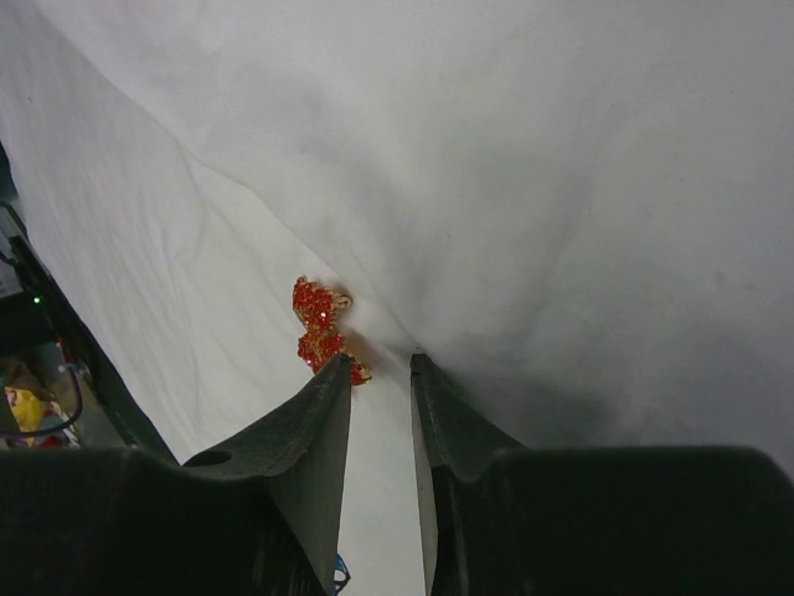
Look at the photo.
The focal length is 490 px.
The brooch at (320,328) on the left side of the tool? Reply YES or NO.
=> YES
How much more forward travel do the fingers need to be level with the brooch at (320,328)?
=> about 1.6cm
